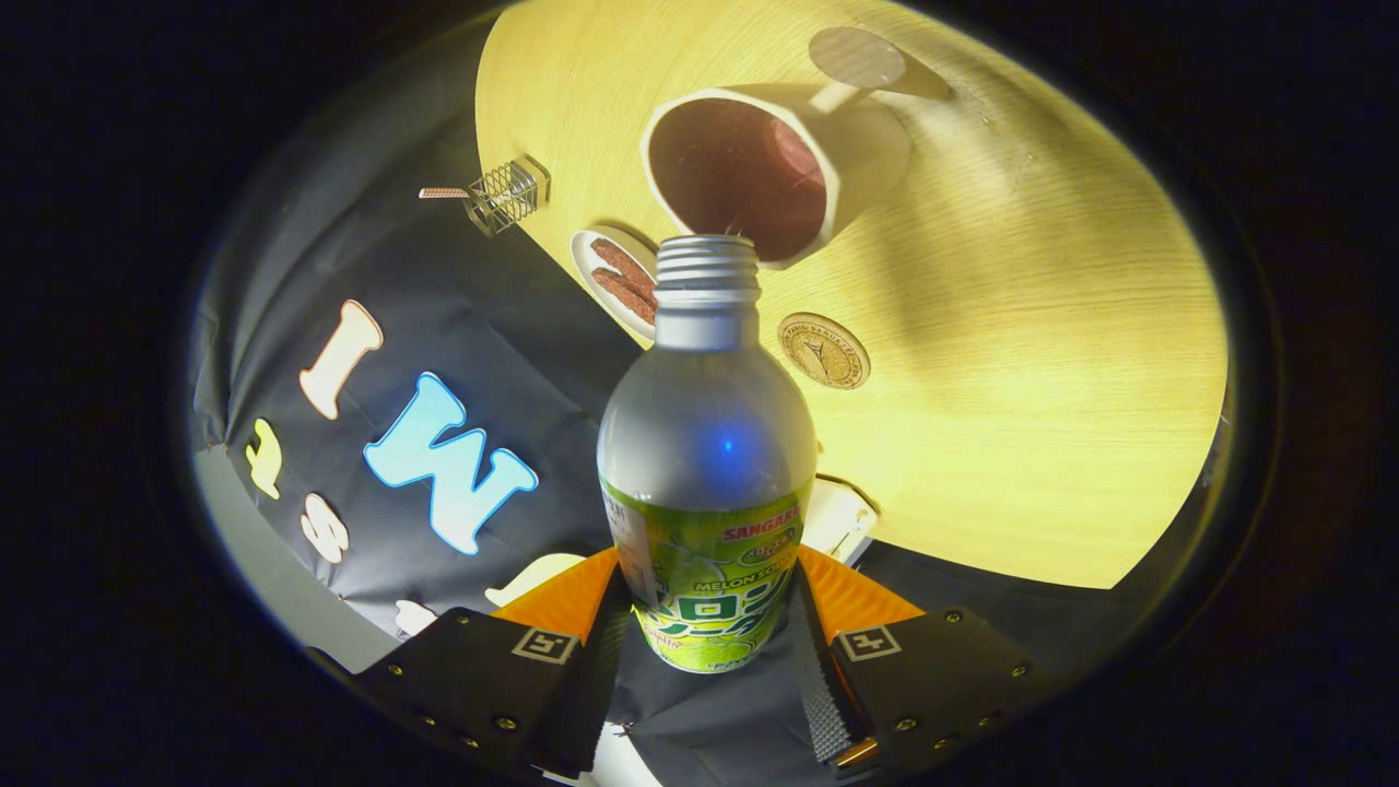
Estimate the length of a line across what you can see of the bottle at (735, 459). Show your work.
Physical size ≈ 5.9 cm
Opposite edges: (599, 432), (814, 476)
Size in the image = √((814 - 599)² + (476 - 432)²) = 219 px
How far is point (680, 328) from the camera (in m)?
0.09
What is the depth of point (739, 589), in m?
0.10
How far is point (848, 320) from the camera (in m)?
0.27
